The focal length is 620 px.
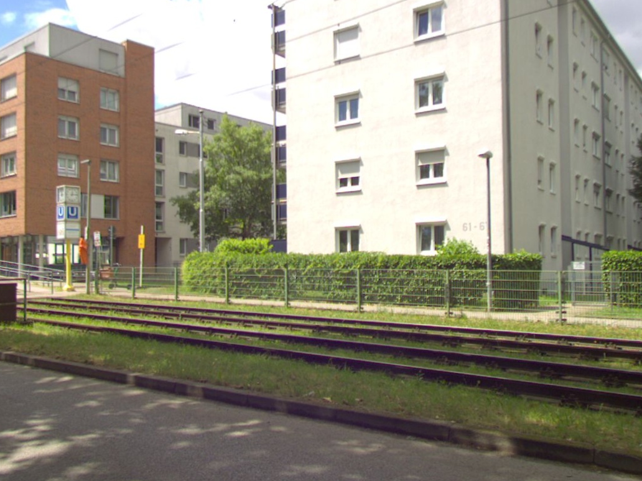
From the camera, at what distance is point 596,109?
35.9m

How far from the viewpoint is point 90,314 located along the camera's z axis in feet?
56.2

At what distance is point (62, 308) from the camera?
62.0 ft

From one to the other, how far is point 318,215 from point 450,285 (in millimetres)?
11151

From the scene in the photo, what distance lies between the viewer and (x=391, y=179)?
25014 millimetres

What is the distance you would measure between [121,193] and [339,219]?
2794 centimetres

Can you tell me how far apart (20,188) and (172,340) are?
3689 cm

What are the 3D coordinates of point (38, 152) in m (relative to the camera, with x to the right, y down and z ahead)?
(-20.22, -6.10, 43.21)

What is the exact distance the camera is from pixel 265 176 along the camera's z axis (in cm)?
4671

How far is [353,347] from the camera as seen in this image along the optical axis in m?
10.4

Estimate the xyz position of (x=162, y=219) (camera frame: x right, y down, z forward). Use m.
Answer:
(-13.84, -1.78, 53.24)

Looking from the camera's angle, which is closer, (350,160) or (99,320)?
(99,320)

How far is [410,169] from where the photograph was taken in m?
24.5

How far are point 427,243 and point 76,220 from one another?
15685 mm

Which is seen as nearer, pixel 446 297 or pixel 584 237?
pixel 446 297

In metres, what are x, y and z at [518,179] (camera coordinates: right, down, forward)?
(7.40, -2.22, 23.93)

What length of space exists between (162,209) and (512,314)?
141 ft

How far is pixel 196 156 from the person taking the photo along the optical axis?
56.4m

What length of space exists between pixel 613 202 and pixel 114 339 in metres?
36.1

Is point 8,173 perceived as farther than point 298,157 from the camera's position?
Yes

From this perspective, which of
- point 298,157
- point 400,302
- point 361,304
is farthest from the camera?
point 298,157

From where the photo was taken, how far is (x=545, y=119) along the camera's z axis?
27.3 meters

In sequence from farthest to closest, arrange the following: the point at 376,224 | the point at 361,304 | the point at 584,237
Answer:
the point at 584,237
the point at 376,224
the point at 361,304
